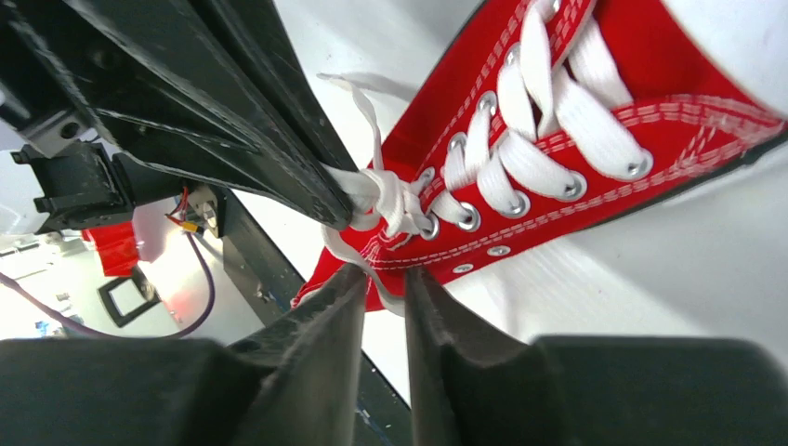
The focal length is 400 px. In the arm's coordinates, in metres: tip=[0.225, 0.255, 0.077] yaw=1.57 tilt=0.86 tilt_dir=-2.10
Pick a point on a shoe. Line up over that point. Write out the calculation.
Shoe: at (575, 115)
Spot straight below the gripper: (391, 266)
Gap right in the image ≈ 0.048 m
Gap up in the image ≈ 0.061 m
Image right, in the arm's axes = (cos(yaw), sin(yaw)) = (cos(1.57), sin(1.57)) = (0.001, 1.000)
Image up, in the arm's axes = (-sin(yaw), cos(yaw)) = (-1.000, 0.001)
Move = gap right × image right + gap up × image up = 0.048 × (0.001, 1.000) + 0.061 × (-1.000, 0.001) = (-0.061, 0.048) m
New position = tip + move = (0.225, 0.255) + (-0.061, 0.048) = (0.164, 0.303) m
Distance to move = √((-0.061)² + 0.048²) = 0.078 m
Already lined up (within 0.02 m)? 0.078 ≥ 0.02, so no
